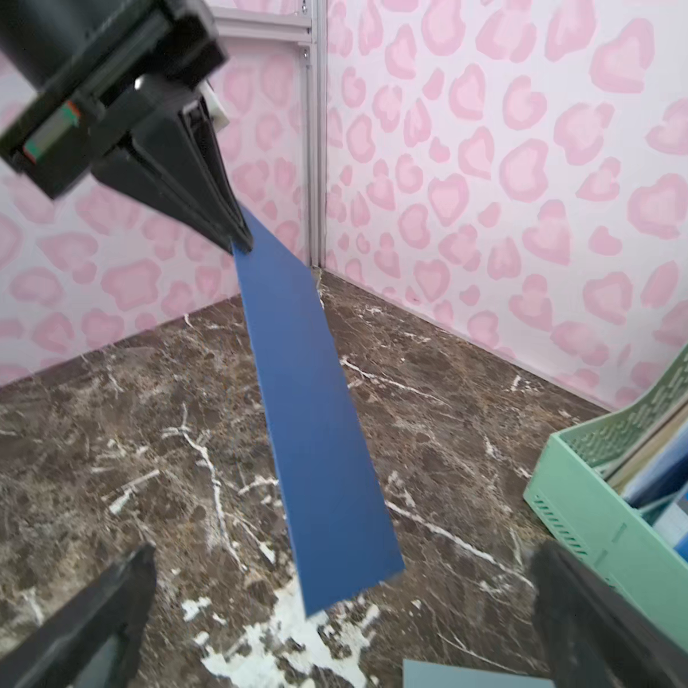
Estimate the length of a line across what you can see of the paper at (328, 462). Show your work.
Real size ≈ 19.7 cm
Opposite edges: (283, 244), (356, 594)
Size in the image = √((356 - 283)² + (594 - 244)²) = 358 px
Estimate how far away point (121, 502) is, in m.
0.39
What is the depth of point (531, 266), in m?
0.56
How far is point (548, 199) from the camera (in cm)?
51.4
